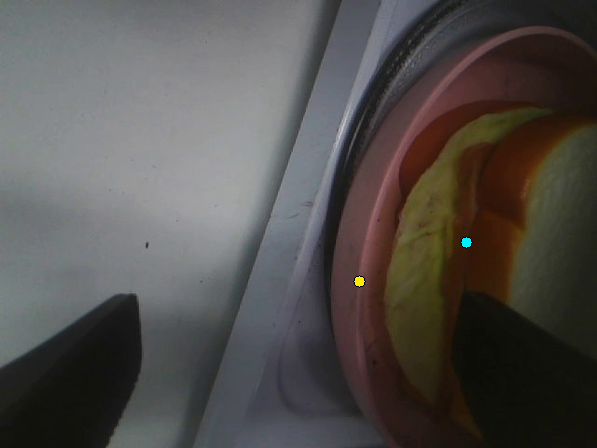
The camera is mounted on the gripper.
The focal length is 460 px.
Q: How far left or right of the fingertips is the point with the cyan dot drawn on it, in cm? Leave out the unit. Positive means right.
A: 7.2
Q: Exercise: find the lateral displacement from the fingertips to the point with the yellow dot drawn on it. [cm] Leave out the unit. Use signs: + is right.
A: 2.3
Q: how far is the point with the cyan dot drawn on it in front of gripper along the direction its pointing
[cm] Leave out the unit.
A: 7.5
